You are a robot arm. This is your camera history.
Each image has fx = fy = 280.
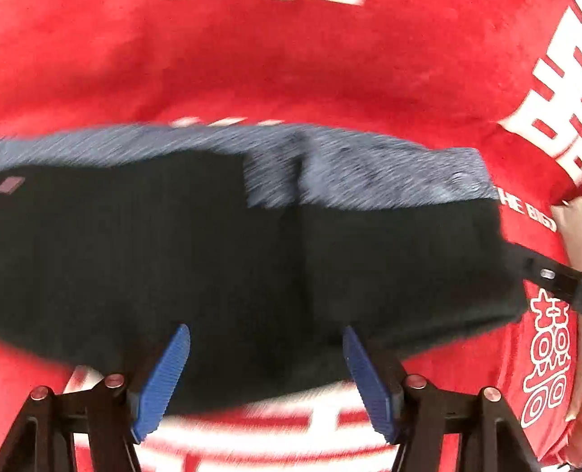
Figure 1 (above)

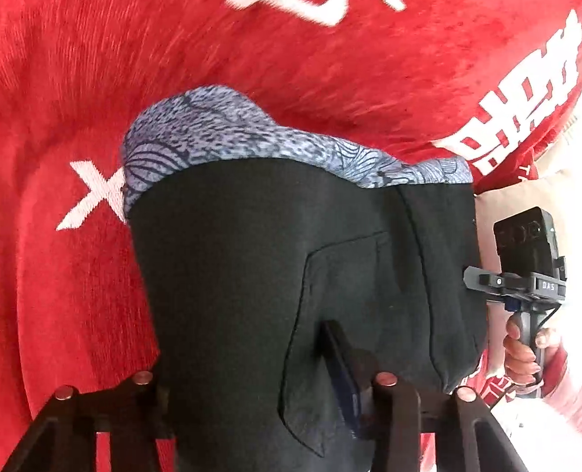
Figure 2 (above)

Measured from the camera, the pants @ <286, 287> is 10.0cm away.
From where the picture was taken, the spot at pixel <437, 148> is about 31.4cm away.
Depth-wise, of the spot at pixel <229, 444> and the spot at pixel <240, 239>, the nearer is the spot at pixel <229, 444>.
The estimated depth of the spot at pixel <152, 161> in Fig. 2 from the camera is 10.4cm.
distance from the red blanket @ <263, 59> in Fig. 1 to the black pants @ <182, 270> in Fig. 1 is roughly 17.1cm
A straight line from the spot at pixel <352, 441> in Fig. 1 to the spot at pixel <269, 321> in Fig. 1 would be 10.6cm long.
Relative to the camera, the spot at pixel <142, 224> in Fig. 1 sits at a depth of 17.2cm.
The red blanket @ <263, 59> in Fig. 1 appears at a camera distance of 18.4cm.
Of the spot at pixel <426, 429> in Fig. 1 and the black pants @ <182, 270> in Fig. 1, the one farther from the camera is the black pants @ <182, 270> in Fig. 1.
